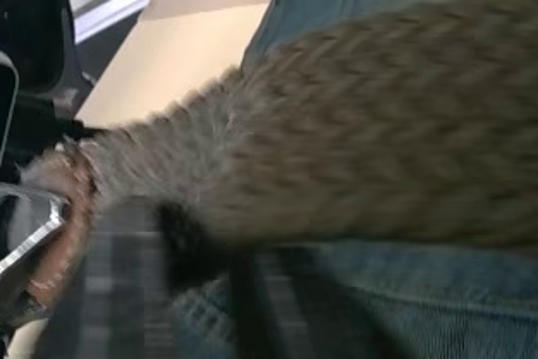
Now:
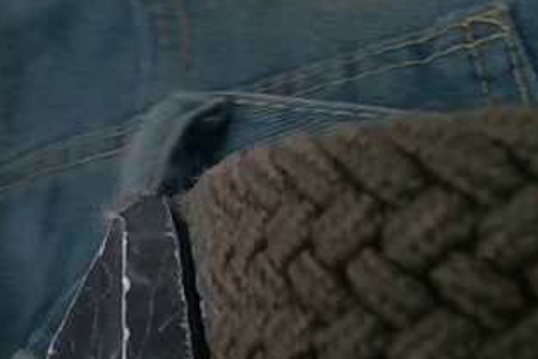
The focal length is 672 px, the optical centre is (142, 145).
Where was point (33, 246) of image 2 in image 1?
out of view
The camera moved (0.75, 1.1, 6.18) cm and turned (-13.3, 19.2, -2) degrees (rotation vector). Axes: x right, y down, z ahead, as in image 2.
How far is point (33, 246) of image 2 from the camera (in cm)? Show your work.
In image 1: out of view, so can't triangulate
Depth by eye ≈ 19.1 cm
